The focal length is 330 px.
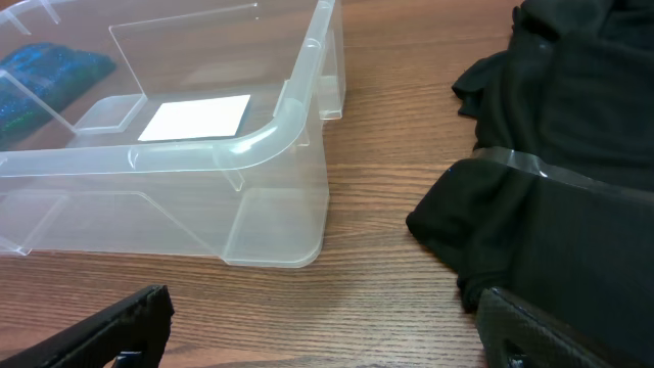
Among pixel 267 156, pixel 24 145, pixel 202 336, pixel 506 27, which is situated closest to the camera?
pixel 267 156

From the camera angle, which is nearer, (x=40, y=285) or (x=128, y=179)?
(x=128, y=179)

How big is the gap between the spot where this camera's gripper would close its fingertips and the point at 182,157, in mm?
94

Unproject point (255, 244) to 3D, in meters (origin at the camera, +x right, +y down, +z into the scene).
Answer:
(-0.045, 0.041, 0.220)

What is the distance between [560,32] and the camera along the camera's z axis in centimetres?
28.9

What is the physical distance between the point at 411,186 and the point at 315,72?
134 mm

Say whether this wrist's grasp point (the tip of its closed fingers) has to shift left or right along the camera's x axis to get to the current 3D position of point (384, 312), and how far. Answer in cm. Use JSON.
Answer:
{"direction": "right", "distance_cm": 3.9}

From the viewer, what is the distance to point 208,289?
24.3 centimetres

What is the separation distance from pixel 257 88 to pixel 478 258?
0.32 m

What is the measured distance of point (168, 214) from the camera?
0.20m

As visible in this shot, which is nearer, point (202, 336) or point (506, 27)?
point (202, 336)

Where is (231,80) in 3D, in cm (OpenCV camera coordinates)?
(-11.6, -12.8, 41.5)

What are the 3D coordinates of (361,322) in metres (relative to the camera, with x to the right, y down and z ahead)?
(0.023, 0.088, 0.208)

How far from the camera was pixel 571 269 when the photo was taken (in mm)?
179

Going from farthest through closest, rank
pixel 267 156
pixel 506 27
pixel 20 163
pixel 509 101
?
1. pixel 506 27
2. pixel 509 101
3. pixel 20 163
4. pixel 267 156

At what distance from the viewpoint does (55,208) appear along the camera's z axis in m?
0.21

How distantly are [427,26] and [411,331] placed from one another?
385 millimetres

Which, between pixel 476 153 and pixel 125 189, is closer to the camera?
pixel 125 189

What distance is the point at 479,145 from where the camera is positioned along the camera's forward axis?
265 mm

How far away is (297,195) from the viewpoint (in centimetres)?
18.5

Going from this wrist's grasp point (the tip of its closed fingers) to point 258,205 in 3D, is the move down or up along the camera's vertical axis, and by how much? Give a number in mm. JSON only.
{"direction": "up", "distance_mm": 22}

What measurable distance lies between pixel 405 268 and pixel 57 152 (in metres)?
0.21

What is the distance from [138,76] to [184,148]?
360mm

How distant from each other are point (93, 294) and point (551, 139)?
1.191 ft

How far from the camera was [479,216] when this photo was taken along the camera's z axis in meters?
0.21

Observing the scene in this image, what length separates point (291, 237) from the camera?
21.2cm

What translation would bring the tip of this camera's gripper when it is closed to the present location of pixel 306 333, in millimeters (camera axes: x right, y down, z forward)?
(-11, 61, 115)
